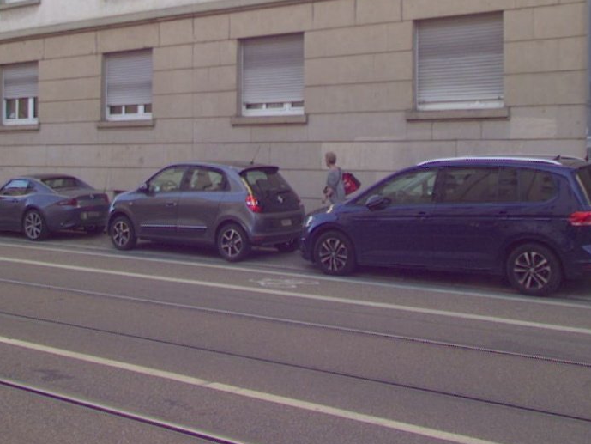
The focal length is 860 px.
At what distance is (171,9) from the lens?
1870 centimetres

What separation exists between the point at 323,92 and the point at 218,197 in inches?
163

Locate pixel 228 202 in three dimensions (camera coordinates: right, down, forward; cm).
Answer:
(-106, -31, 1341)

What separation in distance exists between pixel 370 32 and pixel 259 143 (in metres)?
3.32

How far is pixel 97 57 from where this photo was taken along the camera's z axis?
2033 cm

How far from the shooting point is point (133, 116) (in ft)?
65.6

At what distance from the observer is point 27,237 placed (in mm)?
16243

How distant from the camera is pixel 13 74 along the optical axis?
2239cm

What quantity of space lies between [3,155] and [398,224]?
47.1 feet

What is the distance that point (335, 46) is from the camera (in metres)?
16.6

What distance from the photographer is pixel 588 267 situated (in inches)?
406

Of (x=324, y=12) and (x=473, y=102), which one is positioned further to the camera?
(x=324, y=12)

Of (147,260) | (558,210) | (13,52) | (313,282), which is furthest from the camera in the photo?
(13,52)

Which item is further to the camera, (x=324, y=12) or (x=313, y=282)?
(x=324, y=12)

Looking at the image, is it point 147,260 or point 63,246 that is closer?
point 147,260

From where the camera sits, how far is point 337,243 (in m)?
12.2

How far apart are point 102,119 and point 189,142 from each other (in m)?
2.93

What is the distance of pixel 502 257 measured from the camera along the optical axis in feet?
35.4

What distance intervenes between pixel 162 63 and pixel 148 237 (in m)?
5.98

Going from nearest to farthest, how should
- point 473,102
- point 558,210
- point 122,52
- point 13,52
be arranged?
1. point 558,210
2. point 473,102
3. point 122,52
4. point 13,52

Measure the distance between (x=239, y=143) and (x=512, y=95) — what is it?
5888 mm

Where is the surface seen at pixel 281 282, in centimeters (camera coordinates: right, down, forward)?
(-19, 75, 1130)

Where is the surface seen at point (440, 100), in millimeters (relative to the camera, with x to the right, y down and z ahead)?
(2602, -2142, 15607)
